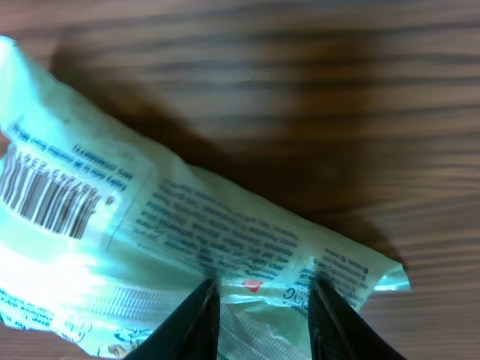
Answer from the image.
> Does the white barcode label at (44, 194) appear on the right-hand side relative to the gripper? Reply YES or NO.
NO
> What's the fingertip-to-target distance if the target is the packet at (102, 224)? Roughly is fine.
0.05 m
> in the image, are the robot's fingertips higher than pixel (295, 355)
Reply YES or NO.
YES
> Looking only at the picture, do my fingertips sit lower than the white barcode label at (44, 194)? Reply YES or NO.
YES
